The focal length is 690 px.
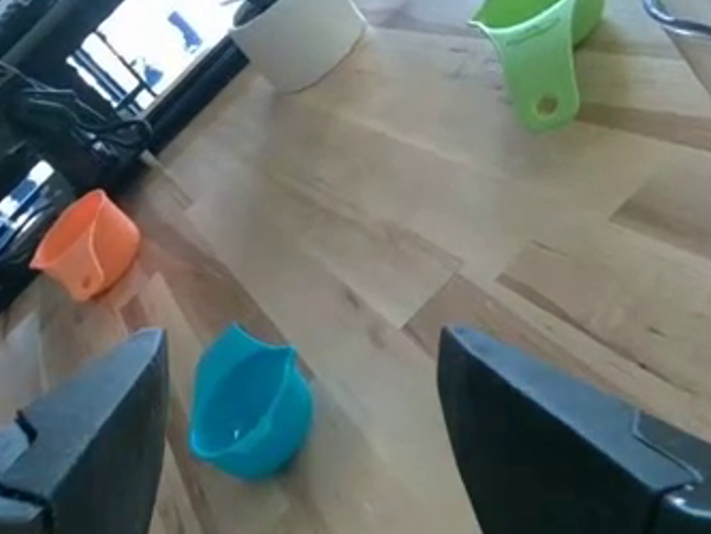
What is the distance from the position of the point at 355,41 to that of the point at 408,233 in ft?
0.893

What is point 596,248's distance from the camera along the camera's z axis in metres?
0.297

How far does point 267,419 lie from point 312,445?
0.036 metres

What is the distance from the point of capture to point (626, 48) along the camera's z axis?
369 millimetres

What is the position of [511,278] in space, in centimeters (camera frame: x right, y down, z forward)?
(6.6, 0.5, 31.4)

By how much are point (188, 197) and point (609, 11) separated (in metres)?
0.352

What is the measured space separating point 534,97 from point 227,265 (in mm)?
227

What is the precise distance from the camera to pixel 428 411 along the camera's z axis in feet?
0.958

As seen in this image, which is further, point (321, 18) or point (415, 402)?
point (321, 18)

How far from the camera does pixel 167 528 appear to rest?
1.097ft

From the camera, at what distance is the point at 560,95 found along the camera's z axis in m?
0.341

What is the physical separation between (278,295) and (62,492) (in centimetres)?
35.2

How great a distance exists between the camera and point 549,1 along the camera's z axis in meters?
0.401

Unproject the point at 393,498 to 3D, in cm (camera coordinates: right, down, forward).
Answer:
(1.3, 8.8, 27.4)

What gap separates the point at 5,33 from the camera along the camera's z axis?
1.019m

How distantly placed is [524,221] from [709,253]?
0.082 meters

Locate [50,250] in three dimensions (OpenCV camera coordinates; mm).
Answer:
(-257, -13, 551)

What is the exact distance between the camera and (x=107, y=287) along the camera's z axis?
22.19 inches

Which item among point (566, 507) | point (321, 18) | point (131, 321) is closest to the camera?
point (566, 507)

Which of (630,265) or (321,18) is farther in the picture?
(321,18)

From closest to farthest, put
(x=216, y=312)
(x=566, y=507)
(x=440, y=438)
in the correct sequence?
1. (x=566, y=507)
2. (x=440, y=438)
3. (x=216, y=312)

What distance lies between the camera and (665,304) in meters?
0.263

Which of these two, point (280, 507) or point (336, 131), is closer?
point (280, 507)
